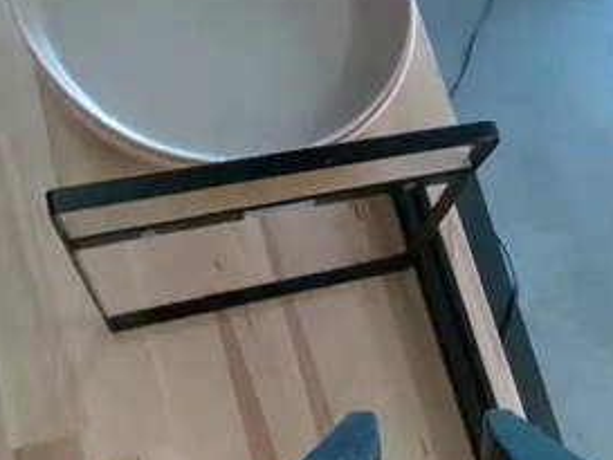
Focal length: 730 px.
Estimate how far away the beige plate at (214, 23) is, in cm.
33.6
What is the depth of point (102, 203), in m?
0.296
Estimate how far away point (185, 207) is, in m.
0.318
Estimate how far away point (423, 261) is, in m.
0.502
